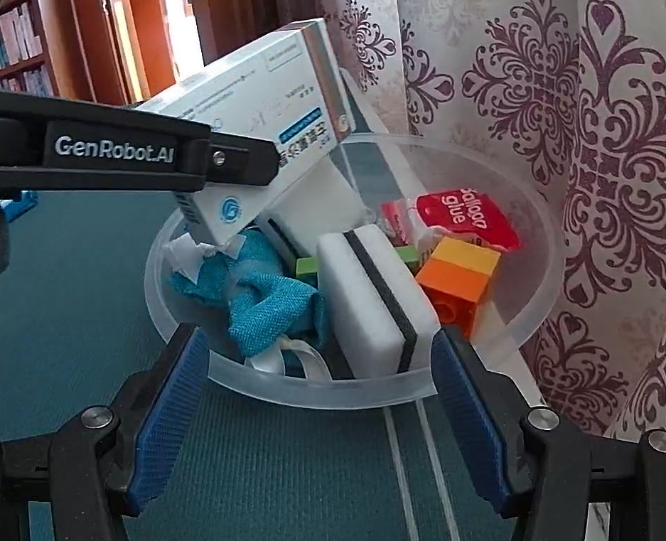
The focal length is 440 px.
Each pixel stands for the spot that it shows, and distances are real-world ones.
the spot at pixel (x=595, y=193) to the spot at pixel (x=109, y=35) dist: 170.9 cm
the spot at pixel (x=209, y=394) to the spot at pixel (x=14, y=454) dist: 13.2 cm
the spot at pixel (x=140, y=251) to the spot at pixel (x=517, y=335) dist: 25.2 cm
closer to camera (the spot at pixel (x=209, y=394) vs the spot at pixel (x=109, y=35)): the spot at pixel (x=209, y=394)
the spot at pixel (x=434, y=180) camera range: 30.4 cm
the spot at pixel (x=517, y=335) camera distance: 16.3 cm
the spot at pixel (x=595, y=193) z distance from camera: 17.1 cm
range to the spot at pixel (x=14, y=454): 6.7 cm
